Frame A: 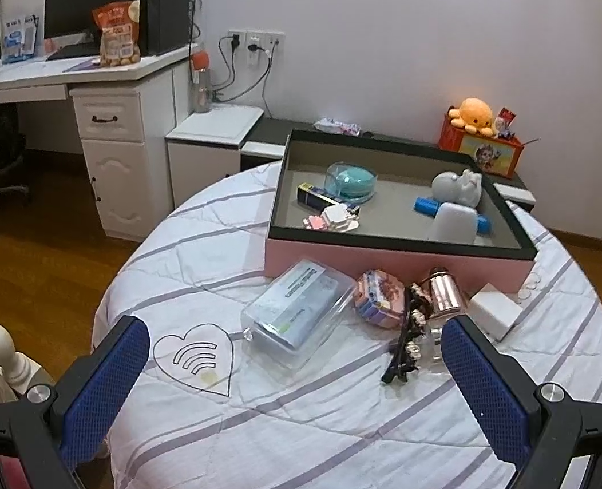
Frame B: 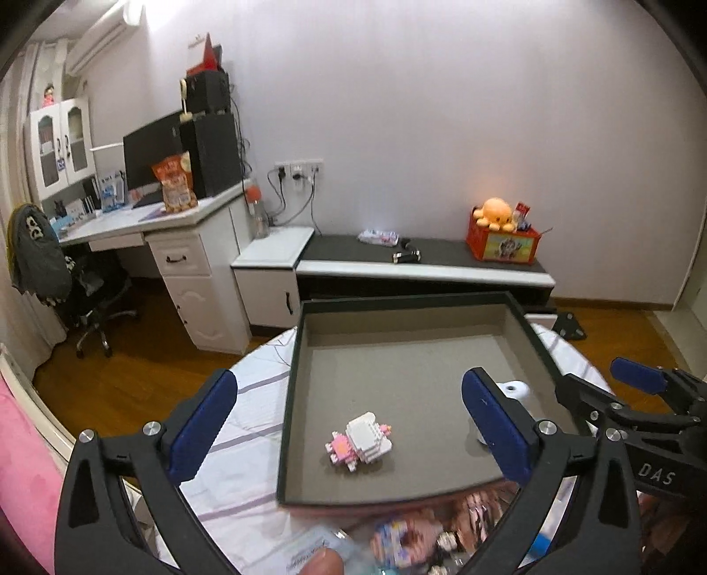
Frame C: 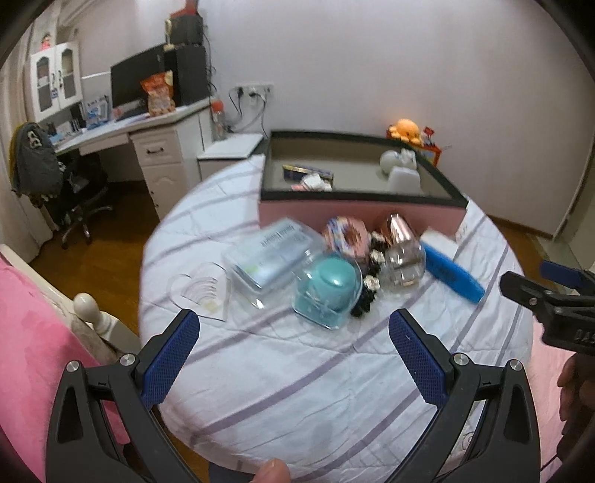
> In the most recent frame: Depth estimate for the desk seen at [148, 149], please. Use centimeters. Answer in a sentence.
The camera depth at the desk seen at [148, 149] is 93.8 centimeters.
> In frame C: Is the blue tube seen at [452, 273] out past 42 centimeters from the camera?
no
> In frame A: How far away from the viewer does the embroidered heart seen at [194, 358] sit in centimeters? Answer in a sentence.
The embroidered heart seen at [194, 358] sits 25.5 centimeters from the camera.
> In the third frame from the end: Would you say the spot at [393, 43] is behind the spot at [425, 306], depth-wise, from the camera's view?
yes
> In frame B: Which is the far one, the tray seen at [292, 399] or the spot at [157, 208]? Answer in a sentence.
Of the two, the tray seen at [292, 399] and the spot at [157, 208], the farther is the spot at [157, 208].
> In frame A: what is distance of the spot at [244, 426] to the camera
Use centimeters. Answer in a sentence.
The z-distance from the camera to the spot at [244, 426] is 21.9 centimeters.
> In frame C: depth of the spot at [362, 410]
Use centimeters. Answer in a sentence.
The estimated depth of the spot at [362, 410] from the camera is 12.9 centimeters.
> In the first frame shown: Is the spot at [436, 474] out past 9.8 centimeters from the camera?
yes
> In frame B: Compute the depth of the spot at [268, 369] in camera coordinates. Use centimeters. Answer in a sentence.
The spot at [268, 369] lies at roughly 31.4 centimeters from the camera.
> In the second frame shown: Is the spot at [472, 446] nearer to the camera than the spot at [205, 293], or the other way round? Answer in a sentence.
Of the spot at [205, 293] and the spot at [472, 446], nearest the camera position is the spot at [472, 446].
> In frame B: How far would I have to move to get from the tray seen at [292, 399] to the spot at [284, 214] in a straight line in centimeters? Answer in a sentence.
The straight-line distance between the tray seen at [292, 399] and the spot at [284, 214] is 127.7 centimeters.
